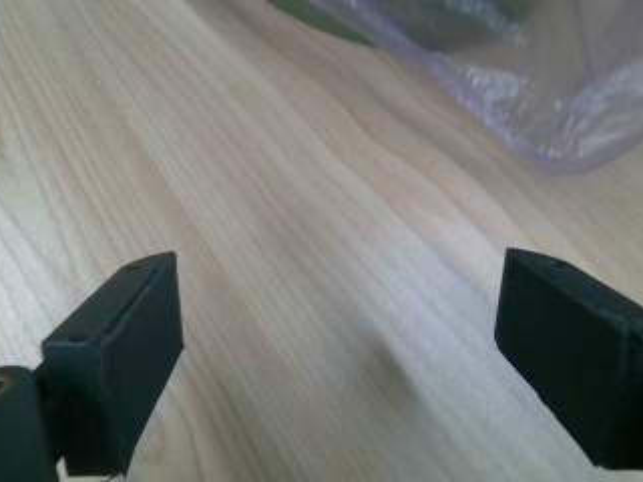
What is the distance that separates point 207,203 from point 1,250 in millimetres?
60

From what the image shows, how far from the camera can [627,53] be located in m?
0.20

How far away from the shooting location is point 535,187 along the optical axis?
16.0 cm

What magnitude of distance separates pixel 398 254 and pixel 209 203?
62mm

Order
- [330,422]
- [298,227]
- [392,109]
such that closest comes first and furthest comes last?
1. [330,422]
2. [298,227]
3. [392,109]

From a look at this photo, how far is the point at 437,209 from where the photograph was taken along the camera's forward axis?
0.15 m

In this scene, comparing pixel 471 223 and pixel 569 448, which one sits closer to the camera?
pixel 569 448

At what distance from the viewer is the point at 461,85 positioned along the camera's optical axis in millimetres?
174

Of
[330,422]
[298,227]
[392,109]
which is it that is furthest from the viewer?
[392,109]

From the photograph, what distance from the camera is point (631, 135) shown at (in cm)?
17.8

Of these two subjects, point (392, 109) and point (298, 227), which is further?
point (392, 109)

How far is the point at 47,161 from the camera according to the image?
0.13 metres

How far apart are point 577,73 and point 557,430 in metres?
0.14

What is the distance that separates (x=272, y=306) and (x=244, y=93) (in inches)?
3.10

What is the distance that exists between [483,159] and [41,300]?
15.1 centimetres

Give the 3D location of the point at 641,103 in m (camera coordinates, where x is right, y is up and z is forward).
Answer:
(0.133, 0.057, 0.187)

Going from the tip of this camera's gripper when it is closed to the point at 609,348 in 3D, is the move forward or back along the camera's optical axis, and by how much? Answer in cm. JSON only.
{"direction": "back", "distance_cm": 4.5}

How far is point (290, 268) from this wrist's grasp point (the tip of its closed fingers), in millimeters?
24

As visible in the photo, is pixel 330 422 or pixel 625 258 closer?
pixel 330 422

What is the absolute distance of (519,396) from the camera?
0.13 m

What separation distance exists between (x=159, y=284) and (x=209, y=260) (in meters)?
0.05

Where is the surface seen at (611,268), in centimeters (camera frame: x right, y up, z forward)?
(9.8, -0.9, 15.2)

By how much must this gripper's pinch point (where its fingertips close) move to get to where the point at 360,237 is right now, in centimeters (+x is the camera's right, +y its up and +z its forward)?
(0.9, 0.8, 2.8)

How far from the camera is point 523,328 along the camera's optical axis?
0.09 meters

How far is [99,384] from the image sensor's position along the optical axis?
0.195 ft

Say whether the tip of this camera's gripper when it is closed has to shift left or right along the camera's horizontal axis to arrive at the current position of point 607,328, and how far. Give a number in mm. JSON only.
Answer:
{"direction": "right", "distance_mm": 40}

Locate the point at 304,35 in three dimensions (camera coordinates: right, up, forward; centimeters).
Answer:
(-0.7, 8.1, 17.2)
